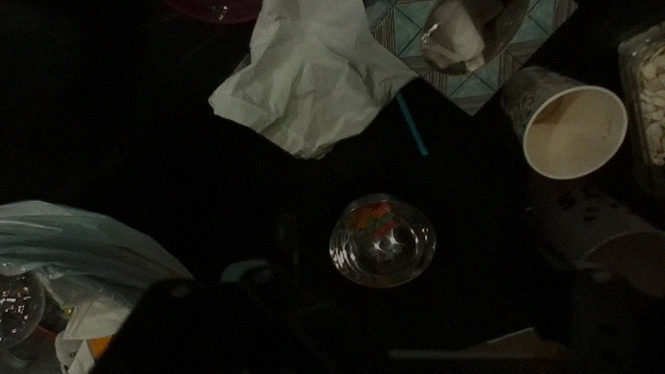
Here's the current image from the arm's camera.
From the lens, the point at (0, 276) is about 33.0 cm away.
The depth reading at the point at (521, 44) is 40.1 cm.
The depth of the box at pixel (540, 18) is 39.3 cm.
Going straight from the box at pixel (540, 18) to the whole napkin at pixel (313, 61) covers 21.5 cm.
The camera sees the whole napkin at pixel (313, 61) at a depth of 51.5 cm.
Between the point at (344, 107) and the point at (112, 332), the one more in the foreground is the point at (112, 332).
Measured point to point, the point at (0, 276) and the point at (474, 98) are 38.0 cm apart.
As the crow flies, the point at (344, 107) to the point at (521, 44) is 18.6 cm.
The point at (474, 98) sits 42.1 cm from the camera.
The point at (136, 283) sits 34.9 cm from the camera.
